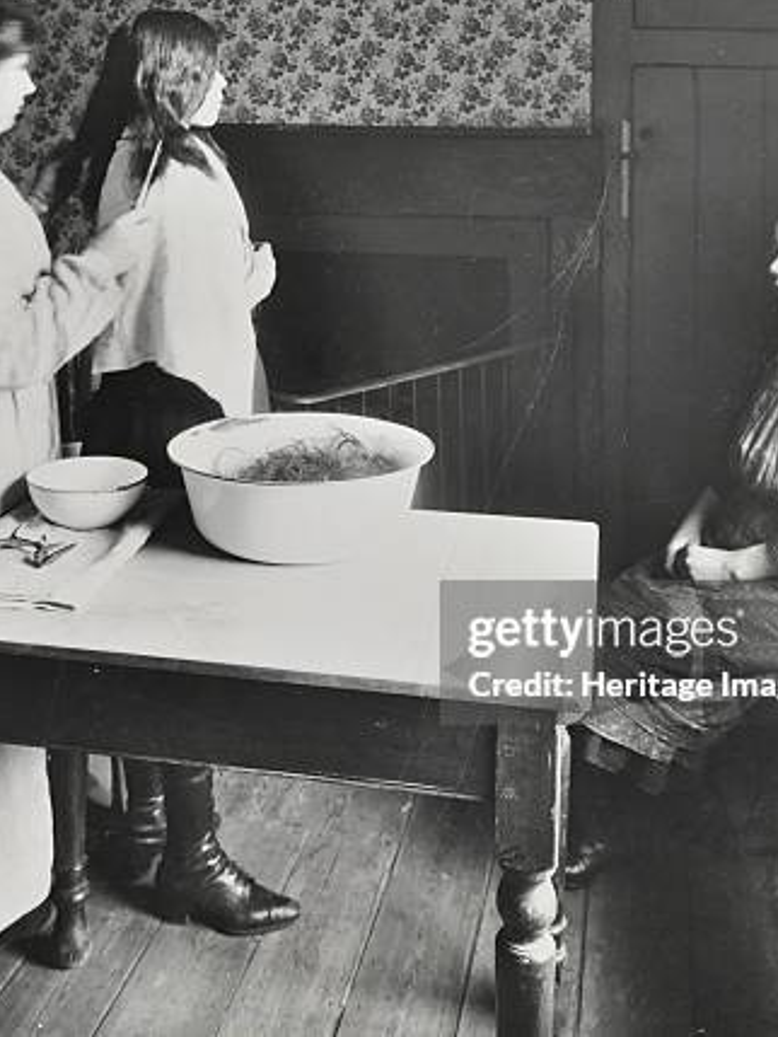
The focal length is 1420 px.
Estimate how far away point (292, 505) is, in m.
1.412
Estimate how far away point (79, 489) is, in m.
1.539
